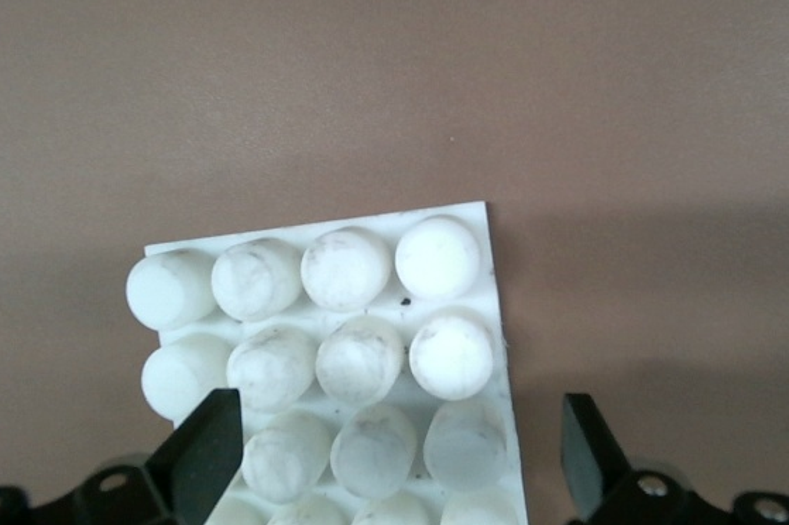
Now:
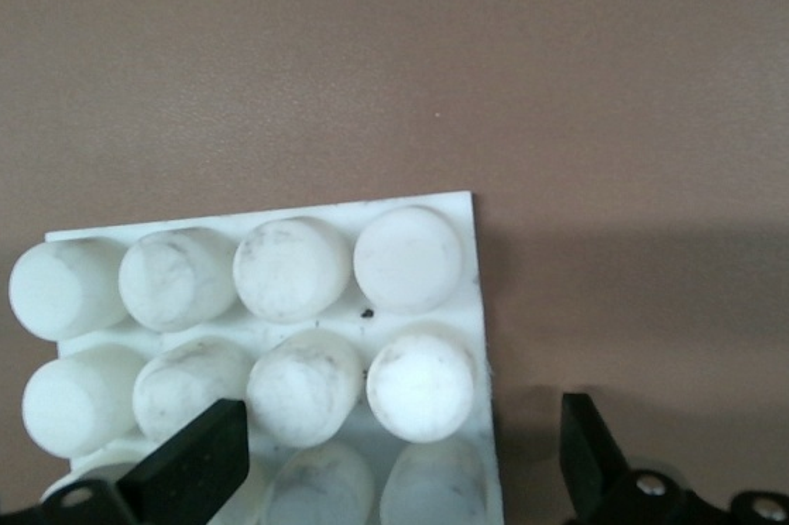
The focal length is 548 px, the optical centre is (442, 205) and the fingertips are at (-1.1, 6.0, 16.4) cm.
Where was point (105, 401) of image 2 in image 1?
[205, 377]
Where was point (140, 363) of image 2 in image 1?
[227, 347]
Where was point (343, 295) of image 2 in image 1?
[386, 288]
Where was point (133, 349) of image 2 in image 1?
[219, 336]
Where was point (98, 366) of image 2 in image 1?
[197, 349]
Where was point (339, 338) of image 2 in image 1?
[384, 321]
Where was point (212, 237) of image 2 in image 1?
[280, 246]
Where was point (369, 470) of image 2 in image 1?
[413, 423]
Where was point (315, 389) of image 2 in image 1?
[369, 362]
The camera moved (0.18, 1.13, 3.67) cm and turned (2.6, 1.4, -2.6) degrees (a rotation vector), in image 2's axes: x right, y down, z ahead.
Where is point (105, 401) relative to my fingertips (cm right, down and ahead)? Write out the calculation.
In image 1: (205, 377)
Lens distortion: small
With the camera's turn undone = (205, 377) rotated by (-2.6, -1.4, 2.6) degrees = (177, 395)
Shift in x = 177 - 105 = 72 px
Pixels from centre = 177 - 442 = -265 px
Depth = (focal length * move right - pixels from centre * move ahead) / shift = (548 * 0.18 - (-265) * 3.67) / 72 = (98.64 - (-972.55)) / 72 = 1071.19 / 72 = 14.9 cm
Right of the camera ~ -9.3 cm
Down from the camera ~ 5.4 cm
Offset = (right, down, depth) - fingertips = (-9.3, 5.4, 14.9) - (-1.1, 6.0, 16.4) = (-8.2, -0.6, -1.5) cm
Would the fingertips close on that exact spot? no
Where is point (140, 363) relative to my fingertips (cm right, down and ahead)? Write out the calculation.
In image 1: (227, 347)
Lens distortion: small
With the camera's turn undone = (227, 347) rotated by (-2.6, -1.4, 2.6) degrees = (202, 365)
Shift in x = 202 - 140 = 62 px
Pixels from centre = 202 - 442 = -240 px
Depth = (focal length * move right - pixels from centre * move ahead) / shift = (548 * 0.18 - (-240) * 3.67) / 62 = (98.64 - (-880.8)) / 62 = 979.44 / 62 = 15.8 cm
Right of the camera = (x - centre x) * depth / focal length = (140 - 442) * 15.8 / 548 = -8.7 cm
Down from the camera = (y - centre y) * depth / focal length = (363 - 205) * 15.8 / 548 = 4.6 cm
Offset = (right, down, depth) - fingertips = (-8.7, 4.6, 15.8) - (-1.1, 6.0, 16.4) = (-7.6, -1.4, -0.6) cm
Would the fingertips close on that exact spot? no
